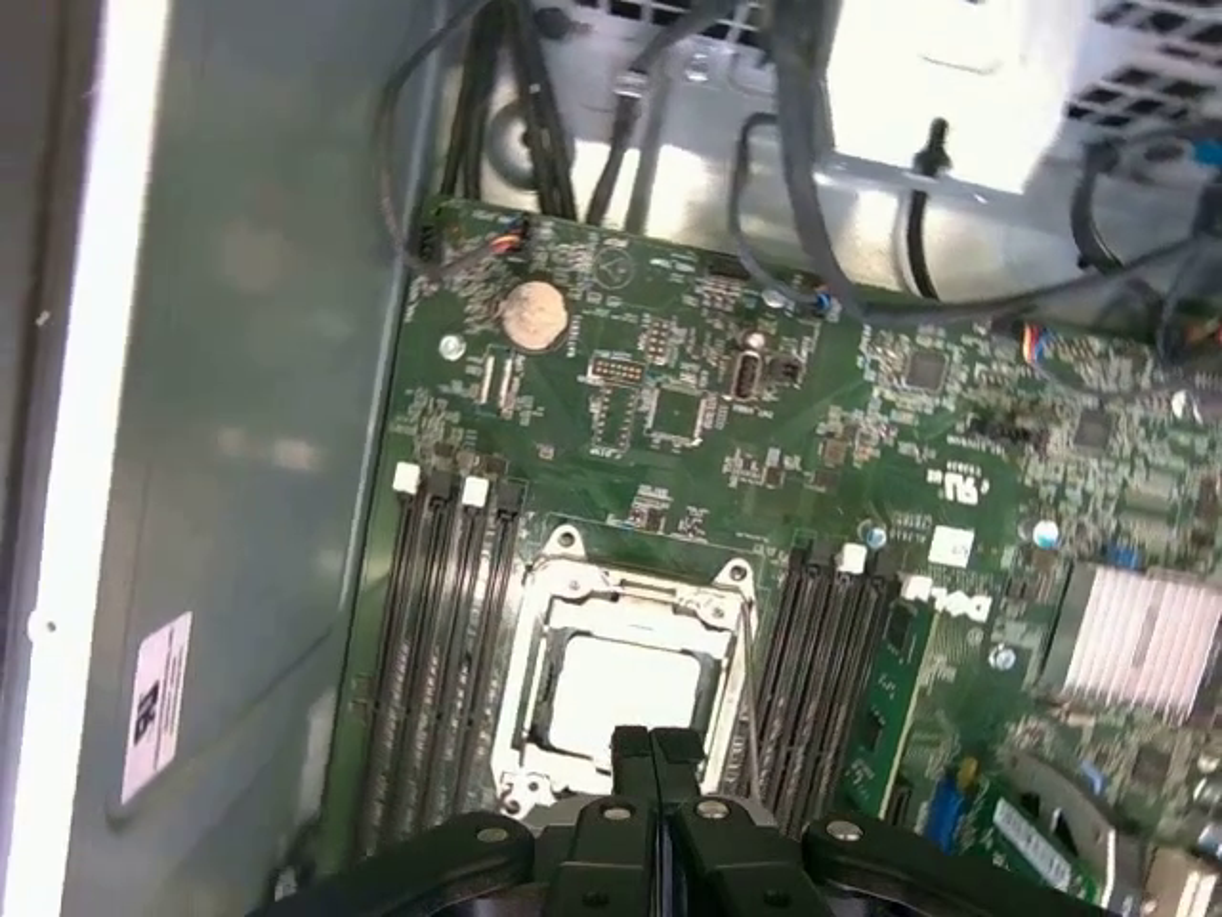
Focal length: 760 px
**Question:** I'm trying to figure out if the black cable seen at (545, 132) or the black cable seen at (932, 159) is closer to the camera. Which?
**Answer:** The black cable seen at (932, 159).

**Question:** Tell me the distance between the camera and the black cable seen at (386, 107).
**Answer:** 19 cm.

